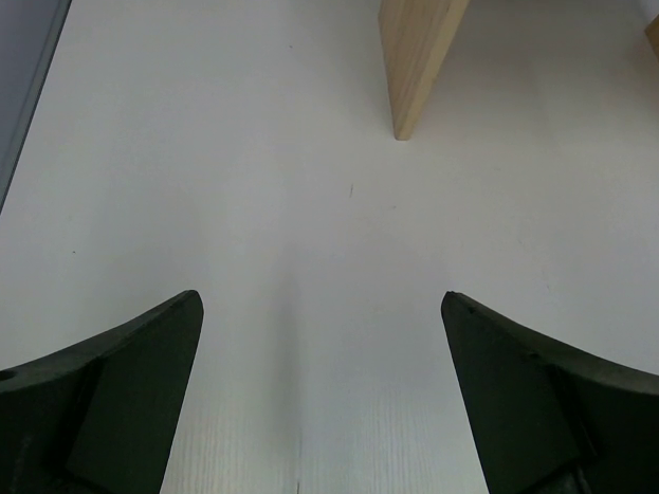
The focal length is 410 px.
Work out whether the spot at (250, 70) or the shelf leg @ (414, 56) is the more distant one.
The spot at (250, 70).
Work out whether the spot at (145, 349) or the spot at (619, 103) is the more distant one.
The spot at (619, 103).
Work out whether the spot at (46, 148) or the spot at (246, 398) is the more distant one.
The spot at (46, 148).
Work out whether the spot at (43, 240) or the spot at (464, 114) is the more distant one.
The spot at (464, 114).
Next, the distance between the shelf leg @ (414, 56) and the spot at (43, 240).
Approx. 15.5 inches.
